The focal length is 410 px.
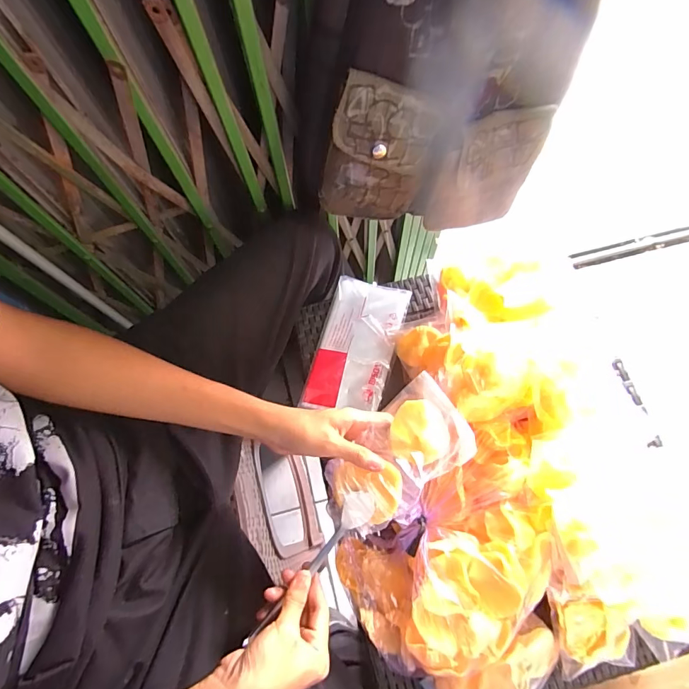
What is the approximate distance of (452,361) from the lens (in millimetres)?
473

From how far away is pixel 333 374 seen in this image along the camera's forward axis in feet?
1.851

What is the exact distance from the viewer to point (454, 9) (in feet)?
1.175

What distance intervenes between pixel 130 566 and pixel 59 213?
0.452 meters

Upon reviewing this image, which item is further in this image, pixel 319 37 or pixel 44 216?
pixel 44 216

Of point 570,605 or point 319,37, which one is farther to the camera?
point 570,605

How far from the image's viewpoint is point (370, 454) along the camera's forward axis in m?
0.398

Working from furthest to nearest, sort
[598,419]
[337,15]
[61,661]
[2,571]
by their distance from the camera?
[598,419] → [337,15] → [61,661] → [2,571]

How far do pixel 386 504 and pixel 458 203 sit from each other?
1.153 ft

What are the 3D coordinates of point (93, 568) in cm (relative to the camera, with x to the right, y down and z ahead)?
(-20.0, 17.9, 32.0)

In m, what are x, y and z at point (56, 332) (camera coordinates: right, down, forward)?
(-0.249, -0.010, 0.352)

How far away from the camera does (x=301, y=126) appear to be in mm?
511

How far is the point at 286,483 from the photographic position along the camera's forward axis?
953mm

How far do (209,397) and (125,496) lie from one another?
0.111 metres

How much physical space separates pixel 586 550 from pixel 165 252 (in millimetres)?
657

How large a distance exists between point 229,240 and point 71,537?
48.0 cm

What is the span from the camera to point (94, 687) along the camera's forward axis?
331 millimetres

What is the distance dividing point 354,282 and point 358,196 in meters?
0.154

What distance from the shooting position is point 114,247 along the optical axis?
67.1 centimetres

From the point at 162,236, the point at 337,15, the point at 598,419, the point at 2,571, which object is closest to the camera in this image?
the point at 2,571

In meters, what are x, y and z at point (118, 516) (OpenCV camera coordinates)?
(-0.193, 0.147, 0.343)

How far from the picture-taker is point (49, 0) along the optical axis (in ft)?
1.412

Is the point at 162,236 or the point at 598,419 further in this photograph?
the point at 162,236
